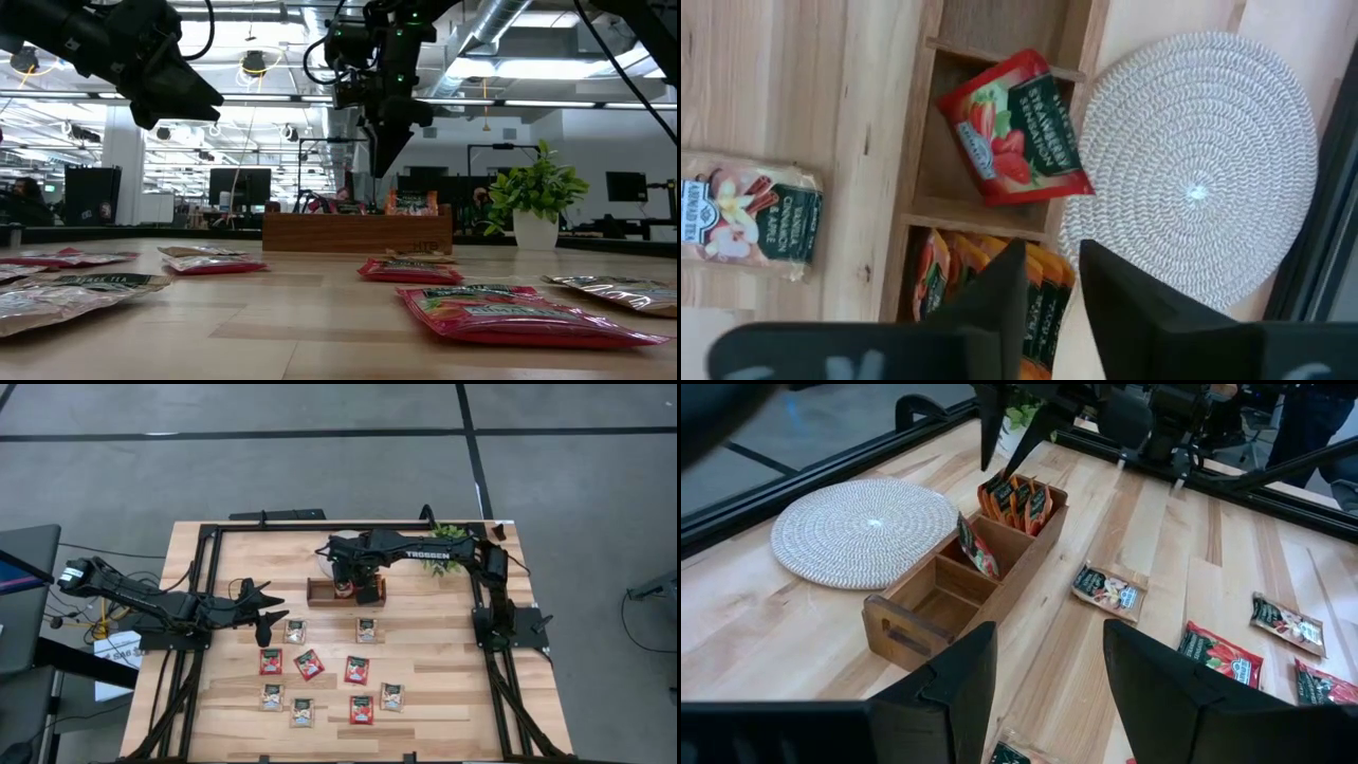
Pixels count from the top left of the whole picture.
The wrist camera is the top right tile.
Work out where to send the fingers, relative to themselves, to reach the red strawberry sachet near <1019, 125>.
left: 1.1 cm / up: 3.0 cm / forward: 5.8 cm
